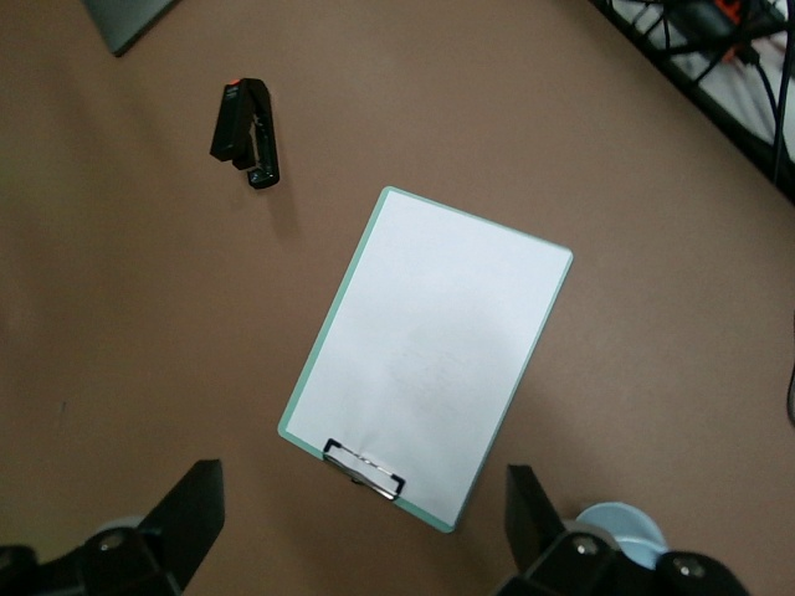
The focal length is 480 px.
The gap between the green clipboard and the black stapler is 5.2 inches.
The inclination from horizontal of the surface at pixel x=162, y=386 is 0 degrees.
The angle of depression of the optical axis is 71 degrees.
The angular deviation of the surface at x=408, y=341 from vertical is 89 degrees.
